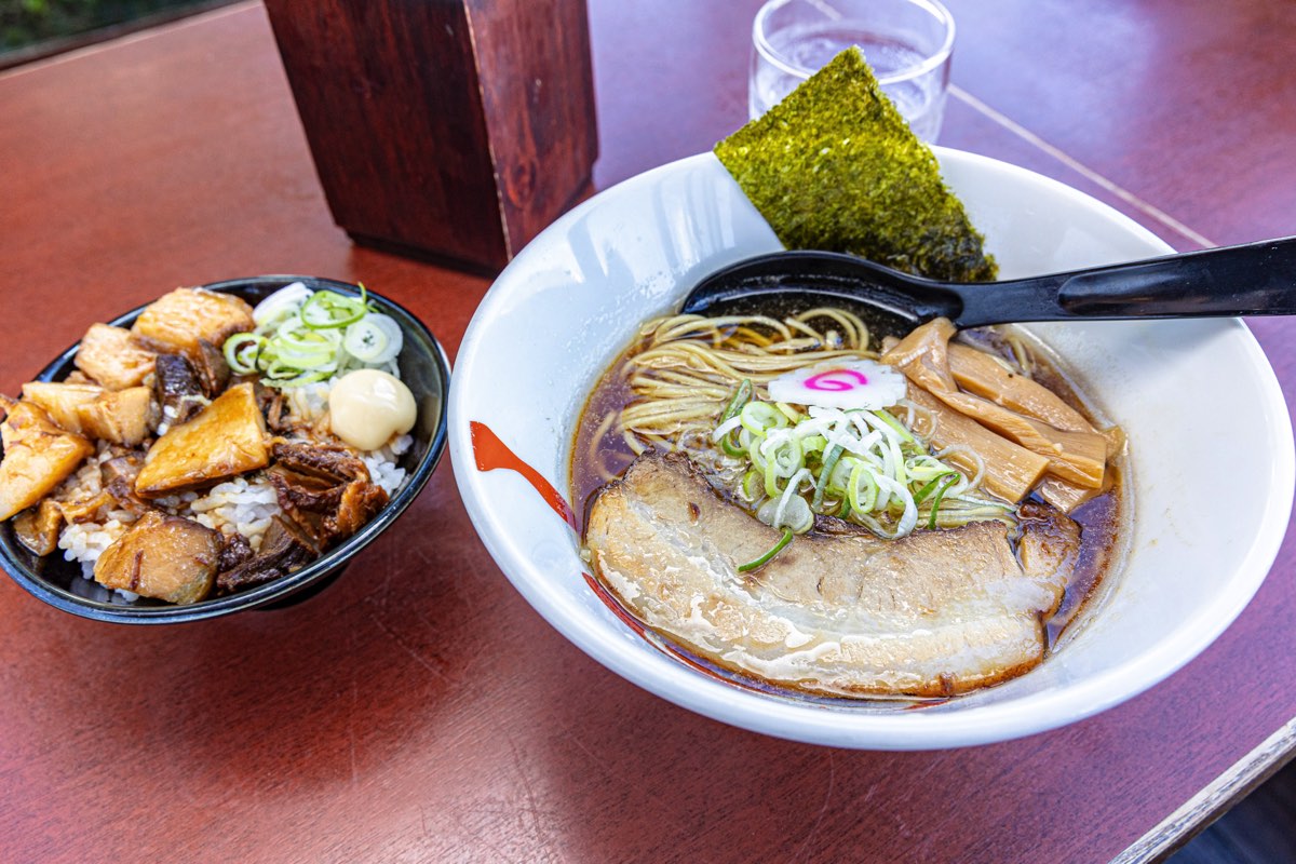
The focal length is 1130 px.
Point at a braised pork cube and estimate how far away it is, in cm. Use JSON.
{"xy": [207, 446], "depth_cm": 30.0}
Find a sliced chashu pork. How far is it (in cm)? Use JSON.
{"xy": [827, 590], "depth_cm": 26.5}
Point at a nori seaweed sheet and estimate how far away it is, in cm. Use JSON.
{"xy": [853, 177], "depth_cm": 32.9}
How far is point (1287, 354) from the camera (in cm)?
35.7
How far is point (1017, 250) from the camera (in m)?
0.327
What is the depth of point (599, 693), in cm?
28.9
